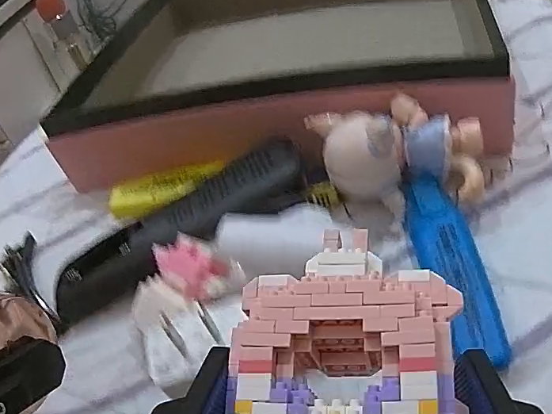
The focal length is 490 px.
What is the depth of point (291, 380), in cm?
10.5
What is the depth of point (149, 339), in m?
0.158
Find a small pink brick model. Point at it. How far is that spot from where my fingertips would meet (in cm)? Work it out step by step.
Where the fingertips would meet: at (349, 372), depth ≈ 12.9 cm
Small pink brick model: at (338, 322), depth ≈ 10.9 cm
Ahead = object depth − fingertip depth = 10.9 − 12.9 = -2.0 cm
Right of the fingertips ≈ -0.3 cm
Down from the fingertips ≈ -1.7 cm
Total distance = √(ahead² + right² + down²) = √((-2.0)² + (-0.3)² + (-1.7)²) = 2.6 cm
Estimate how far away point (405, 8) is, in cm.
38.8
